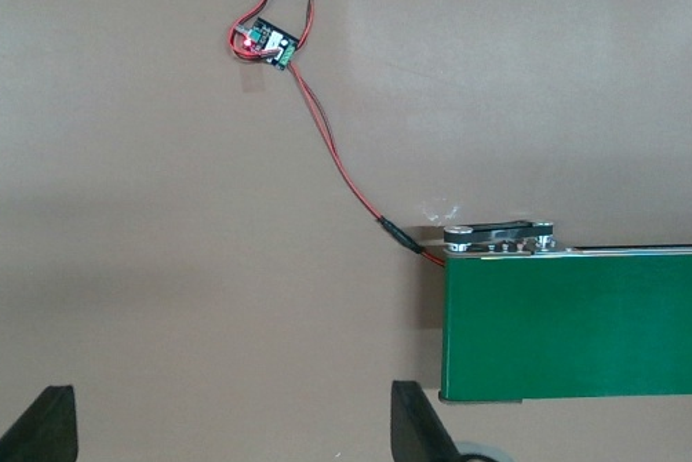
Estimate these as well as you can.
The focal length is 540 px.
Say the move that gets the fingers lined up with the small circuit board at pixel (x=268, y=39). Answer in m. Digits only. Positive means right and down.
(0.01, -0.18)
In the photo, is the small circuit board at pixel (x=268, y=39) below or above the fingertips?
above
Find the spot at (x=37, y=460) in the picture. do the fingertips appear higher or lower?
higher
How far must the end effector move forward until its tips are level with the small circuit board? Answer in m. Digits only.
0.40
